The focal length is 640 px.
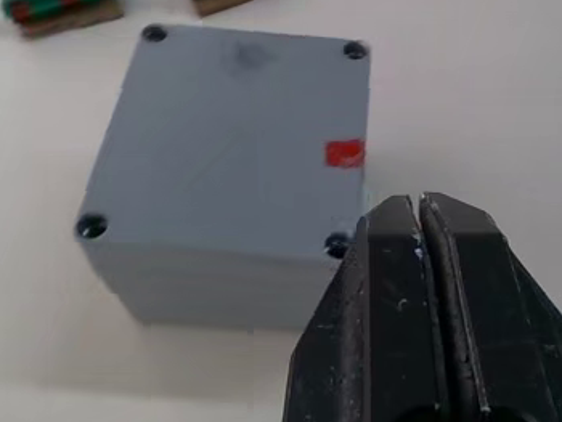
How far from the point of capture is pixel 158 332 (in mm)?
208

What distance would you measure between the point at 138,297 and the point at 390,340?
0.449 ft

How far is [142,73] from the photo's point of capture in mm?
188

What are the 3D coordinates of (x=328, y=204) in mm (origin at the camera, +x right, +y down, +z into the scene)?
(13, -2, 163)

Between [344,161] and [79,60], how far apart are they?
14.7 centimetres

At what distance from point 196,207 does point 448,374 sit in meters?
0.108

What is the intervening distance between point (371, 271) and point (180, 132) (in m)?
0.115

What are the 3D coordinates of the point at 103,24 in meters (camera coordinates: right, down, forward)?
(-0.075, -0.080, 0.276)

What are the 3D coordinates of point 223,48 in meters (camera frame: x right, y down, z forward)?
(-0.017, -0.049, 0.192)

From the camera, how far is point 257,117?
177 mm

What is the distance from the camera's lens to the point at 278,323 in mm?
199

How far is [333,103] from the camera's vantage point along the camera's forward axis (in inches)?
7.08

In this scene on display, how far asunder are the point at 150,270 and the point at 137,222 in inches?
0.60

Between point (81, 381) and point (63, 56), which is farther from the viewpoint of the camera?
point (63, 56)

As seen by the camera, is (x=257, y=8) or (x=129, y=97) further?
(x=257, y=8)

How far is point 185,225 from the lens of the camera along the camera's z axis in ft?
0.529

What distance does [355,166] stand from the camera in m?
0.169

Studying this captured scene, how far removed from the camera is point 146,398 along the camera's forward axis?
7.82 inches

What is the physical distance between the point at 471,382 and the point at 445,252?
18 mm

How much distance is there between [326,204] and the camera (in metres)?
0.163

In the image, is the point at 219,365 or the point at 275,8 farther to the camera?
the point at 275,8
